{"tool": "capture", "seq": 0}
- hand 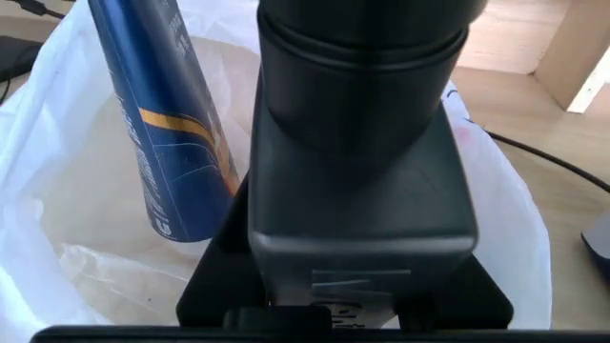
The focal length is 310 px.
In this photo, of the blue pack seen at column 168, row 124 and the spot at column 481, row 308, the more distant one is the blue pack seen at column 168, row 124.
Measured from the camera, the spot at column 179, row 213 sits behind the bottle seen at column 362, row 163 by 0.075 meters.
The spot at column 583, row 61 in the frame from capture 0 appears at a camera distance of 0.328 meters.
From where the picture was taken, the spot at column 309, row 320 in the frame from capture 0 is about 0.062 meters away.
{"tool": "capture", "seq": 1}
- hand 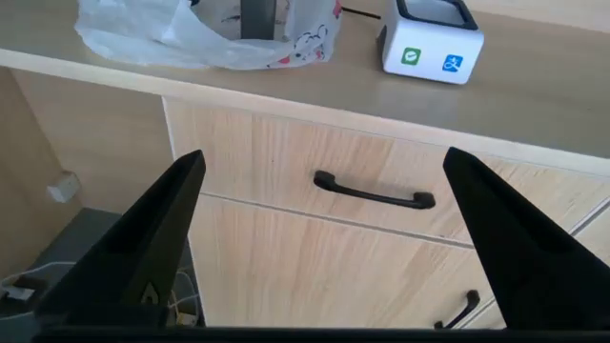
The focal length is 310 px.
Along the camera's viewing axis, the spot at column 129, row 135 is 0.916 meters out.
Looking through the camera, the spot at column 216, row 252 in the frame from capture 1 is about 0.457 meters away.
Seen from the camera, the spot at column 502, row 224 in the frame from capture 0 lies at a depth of 0.151 meters.
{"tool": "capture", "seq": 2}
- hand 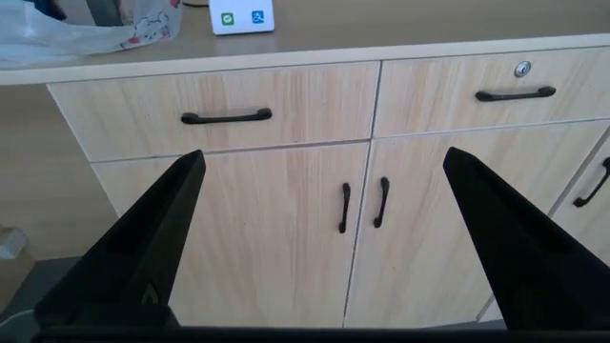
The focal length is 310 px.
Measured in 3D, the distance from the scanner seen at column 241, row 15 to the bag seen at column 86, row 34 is 0.200 meters.
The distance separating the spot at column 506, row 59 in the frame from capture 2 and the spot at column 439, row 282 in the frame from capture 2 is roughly 0.682 meters.
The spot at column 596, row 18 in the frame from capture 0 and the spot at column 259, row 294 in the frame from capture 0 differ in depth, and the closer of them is the spot at column 259, row 294 in the frame from capture 0.
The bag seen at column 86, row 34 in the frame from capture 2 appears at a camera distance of 0.365 meters.
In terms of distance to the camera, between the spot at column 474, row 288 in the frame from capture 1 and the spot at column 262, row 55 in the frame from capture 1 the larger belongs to the spot at column 474, row 288 in the frame from capture 1.
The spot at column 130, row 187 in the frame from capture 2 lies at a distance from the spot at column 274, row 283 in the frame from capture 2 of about 0.415 meters.
